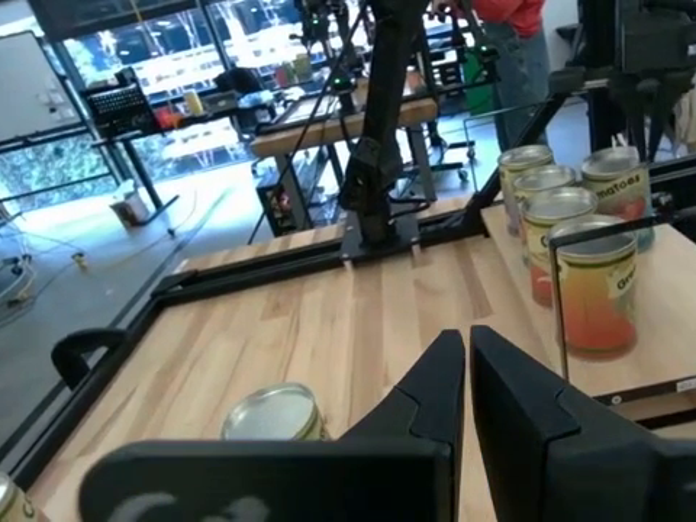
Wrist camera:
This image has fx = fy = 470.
[request] What's the move from fingertips to the mid-table can located at (277,415), per gripper axis (centimetres)? Return JSON. Positive means right and down and forward.
[reply] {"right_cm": -11.1, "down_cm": 15.7, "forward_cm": 17.8}
[request] how much further does the gripper need to advance to be level with the silver-topped can located at (615,174)
Use centimetres. Return JSON.
[reply] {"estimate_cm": 36.4}
[request] Exercise: find the lateral displacement from the fingertips to the silver-topped can located at (615,174). Use centimetres. Return JSON. Count right as positive.
[reply] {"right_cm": 18.0}
